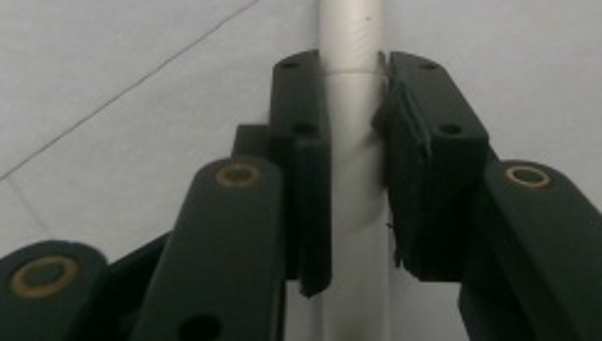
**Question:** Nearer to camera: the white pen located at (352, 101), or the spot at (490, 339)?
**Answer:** The spot at (490, 339) is in front.

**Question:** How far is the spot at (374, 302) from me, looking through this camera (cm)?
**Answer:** 9.5 cm, roughly.

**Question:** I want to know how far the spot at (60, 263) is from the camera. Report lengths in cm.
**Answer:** It's 6.2 cm away.

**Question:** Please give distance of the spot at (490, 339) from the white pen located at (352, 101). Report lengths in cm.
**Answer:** I get 4.4 cm.

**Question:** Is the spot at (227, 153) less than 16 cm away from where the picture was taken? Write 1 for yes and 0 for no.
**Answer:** 1

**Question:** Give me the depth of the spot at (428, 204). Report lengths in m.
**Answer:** Its depth is about 0.077 m.

